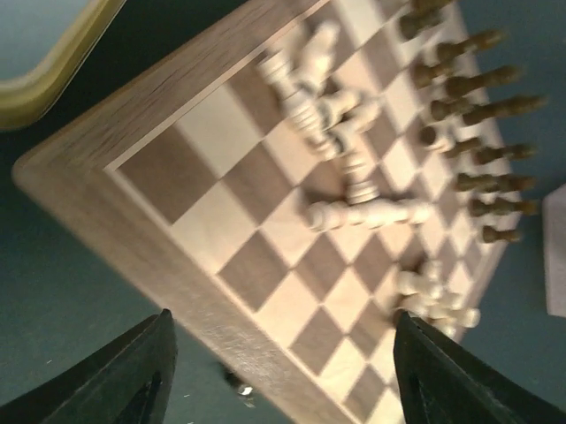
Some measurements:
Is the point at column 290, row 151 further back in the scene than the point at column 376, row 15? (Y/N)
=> N
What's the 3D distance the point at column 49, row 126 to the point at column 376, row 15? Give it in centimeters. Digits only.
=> 18.5
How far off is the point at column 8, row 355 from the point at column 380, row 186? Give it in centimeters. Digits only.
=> 20.1
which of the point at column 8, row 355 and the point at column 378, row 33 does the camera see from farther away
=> point at column 378, row 33
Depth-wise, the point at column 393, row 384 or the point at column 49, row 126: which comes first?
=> point at column 49, row 126
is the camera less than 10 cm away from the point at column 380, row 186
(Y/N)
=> N
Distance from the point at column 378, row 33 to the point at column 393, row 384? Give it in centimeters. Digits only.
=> 23.0
